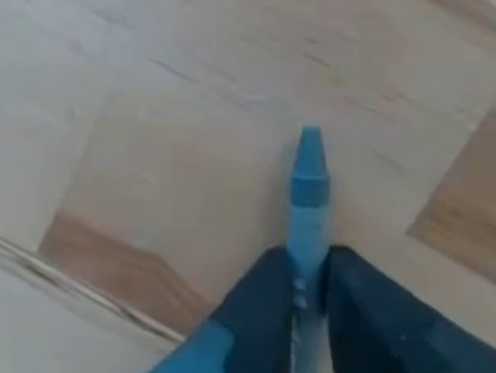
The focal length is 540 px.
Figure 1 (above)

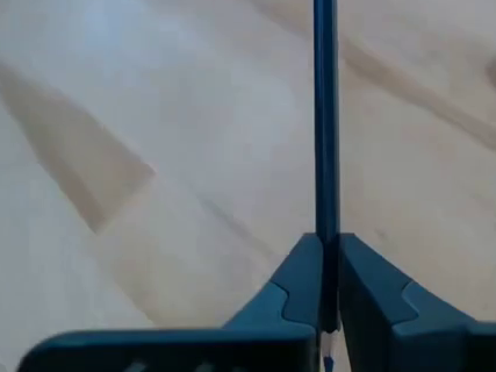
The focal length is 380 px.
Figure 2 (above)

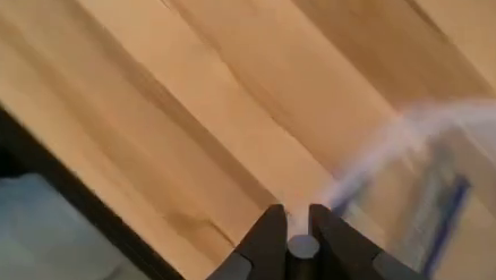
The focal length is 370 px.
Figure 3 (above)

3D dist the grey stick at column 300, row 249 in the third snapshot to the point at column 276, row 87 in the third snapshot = 14.3 centimetres
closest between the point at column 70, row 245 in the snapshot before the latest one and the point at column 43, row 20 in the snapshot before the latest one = The point at column 70, row 245 in the snapshot before the latest one
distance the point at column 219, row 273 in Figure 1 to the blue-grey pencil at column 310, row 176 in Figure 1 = 2.8 centimetres
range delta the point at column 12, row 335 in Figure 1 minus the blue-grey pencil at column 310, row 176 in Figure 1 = 2.1 centimetres
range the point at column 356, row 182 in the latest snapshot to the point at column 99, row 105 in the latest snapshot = 17.1 centimetres
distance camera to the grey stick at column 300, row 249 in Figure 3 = 8.3 centimetres
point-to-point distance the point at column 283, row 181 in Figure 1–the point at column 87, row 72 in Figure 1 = 4.1 centimetres
